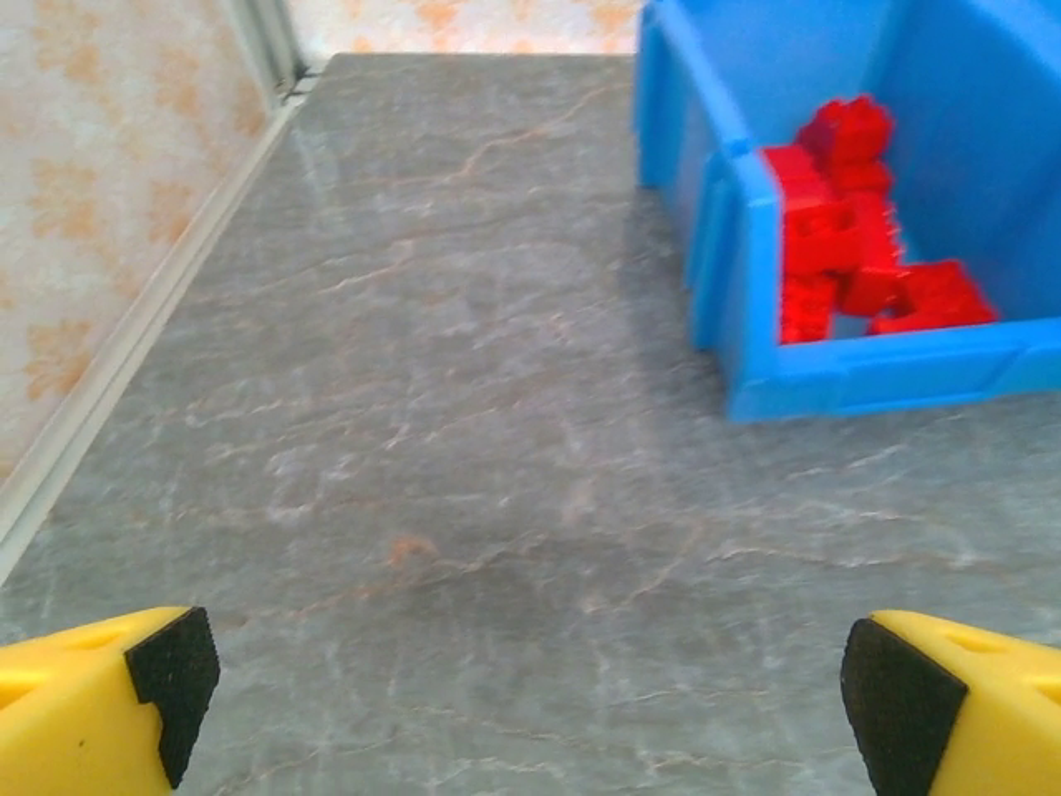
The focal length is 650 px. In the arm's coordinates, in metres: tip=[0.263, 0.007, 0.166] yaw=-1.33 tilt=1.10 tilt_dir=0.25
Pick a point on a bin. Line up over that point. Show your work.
Bin: at (735, 73)
Spot straight below the gripper: (549, 786)
Offset right in the picture ≈ 0.115 m
Offset up in the picture ≈ 0.342 m
Picture right, in the arm's axes = (cos(yaw), sin(yaw)) = (cos(-1.33), sin(-1.33)) = (0.238, -0.971)
Picture up, in the arm's axes = (-sin(yaw), cos(yaw)) = (0.971, 0.238)
Move = offset right · picture right + offset up · picture up = 0.115 · (0.238, -0.971) + 0.342 · (0.971, 0.238) = (0.359, -0.030) m
Target = tip + move = (0.263, 0.007) + (0.359, -0.030) = (0.622, -0.023) m
Distance to move = √(0.359² + (-0.030)²) = 0.360 m
Lined up already (within 0.02 m)? 0.360 ≥ 0.02, so no
